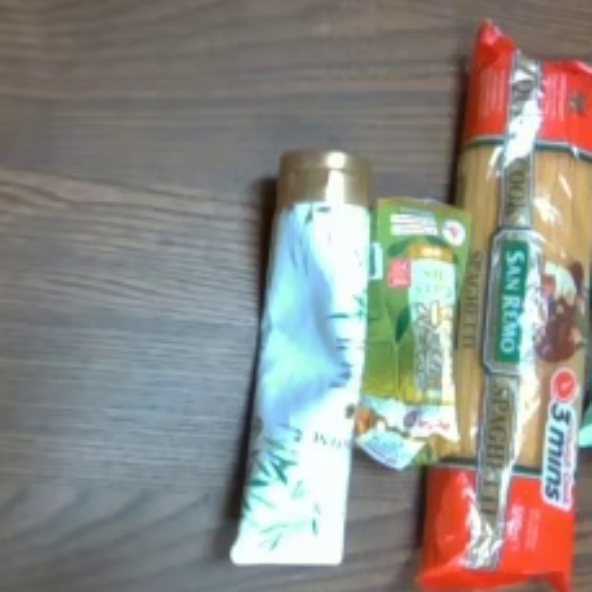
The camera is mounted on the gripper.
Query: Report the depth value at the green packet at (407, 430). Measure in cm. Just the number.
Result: 42.8
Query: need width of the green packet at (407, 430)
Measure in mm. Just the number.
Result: 43
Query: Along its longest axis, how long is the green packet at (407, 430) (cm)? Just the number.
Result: 13.8
